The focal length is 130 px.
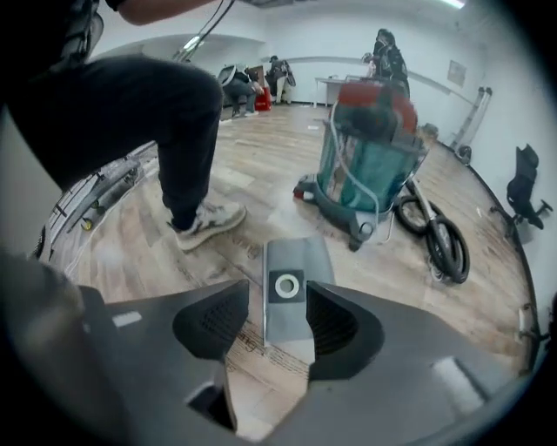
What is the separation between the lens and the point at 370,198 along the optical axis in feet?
1.10

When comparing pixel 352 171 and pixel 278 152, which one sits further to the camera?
pixel 278 152

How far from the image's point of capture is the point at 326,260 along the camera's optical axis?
38.7 cm

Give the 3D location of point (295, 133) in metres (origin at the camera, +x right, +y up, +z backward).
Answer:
(0.178, 0.869, -1.215)

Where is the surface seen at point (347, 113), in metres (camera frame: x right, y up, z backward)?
(0.164, 0.246, -0.240)

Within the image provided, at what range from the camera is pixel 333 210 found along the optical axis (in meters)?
0.43

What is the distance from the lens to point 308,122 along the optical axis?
1.57 m

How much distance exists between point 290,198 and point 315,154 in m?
0.51

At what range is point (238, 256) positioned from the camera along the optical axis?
414 mm

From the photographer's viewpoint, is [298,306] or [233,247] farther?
[233,247]

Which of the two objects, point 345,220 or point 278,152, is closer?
point 345,220

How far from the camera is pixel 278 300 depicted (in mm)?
326

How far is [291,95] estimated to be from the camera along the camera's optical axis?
3.37 m

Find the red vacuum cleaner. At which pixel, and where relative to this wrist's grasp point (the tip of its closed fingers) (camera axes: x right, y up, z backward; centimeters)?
(370, 166), offset (23.7, 18.1, -17.1)

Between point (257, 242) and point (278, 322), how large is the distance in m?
0.26

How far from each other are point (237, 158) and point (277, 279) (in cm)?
84.6

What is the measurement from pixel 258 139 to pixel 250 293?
124.1 cm

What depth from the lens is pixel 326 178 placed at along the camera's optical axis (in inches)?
16.36

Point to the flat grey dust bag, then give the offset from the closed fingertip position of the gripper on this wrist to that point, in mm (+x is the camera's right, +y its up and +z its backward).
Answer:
(296, 257), offset (64, -70, -293)
